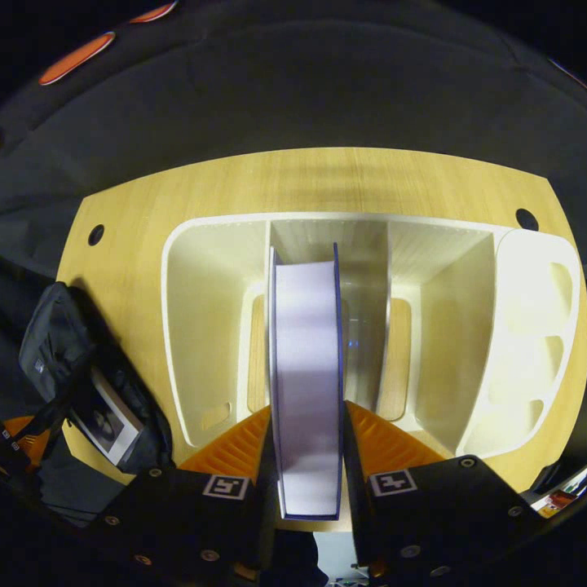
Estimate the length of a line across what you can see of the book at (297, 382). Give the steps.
Real size ~ 4.0 cm
Opposite edges: (270, 383), (342, 382)
Size in pixels = sqrt((342 - 270)**2 + (383 - 382)**2) = 72 px
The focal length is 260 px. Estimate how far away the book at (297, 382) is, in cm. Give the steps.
Distance from the camera = focal length * real size / size in pixels = 260 * 4.0 / 72 = 14.4 cm
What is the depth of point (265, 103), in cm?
22.9
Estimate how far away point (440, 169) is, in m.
0.327
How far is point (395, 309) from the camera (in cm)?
31.1
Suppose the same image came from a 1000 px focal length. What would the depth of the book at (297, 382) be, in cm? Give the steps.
Distance from the camera = focal length * real size / size in pixels = 1000 * 4.0 / 72 = 55.6 cm
